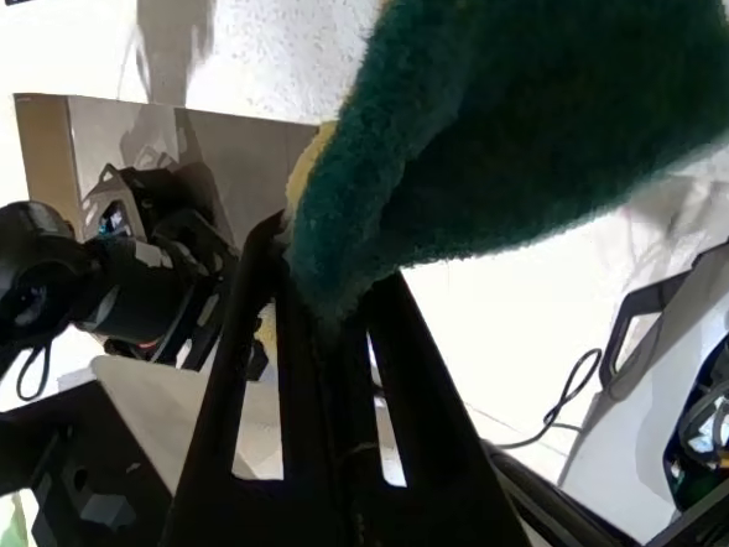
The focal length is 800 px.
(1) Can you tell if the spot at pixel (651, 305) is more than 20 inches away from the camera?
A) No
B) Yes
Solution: B
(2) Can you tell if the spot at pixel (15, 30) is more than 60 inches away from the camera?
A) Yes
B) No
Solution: B
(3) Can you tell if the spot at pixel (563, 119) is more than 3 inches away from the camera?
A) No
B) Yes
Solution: B
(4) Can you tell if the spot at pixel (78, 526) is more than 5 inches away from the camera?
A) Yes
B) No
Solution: A
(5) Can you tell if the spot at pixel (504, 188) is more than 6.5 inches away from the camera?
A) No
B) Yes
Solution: A
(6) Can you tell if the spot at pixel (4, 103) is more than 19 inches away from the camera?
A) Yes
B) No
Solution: A
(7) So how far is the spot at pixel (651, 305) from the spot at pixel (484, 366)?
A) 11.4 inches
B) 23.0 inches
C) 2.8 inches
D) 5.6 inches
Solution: B
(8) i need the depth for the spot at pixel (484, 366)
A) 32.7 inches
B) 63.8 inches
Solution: B
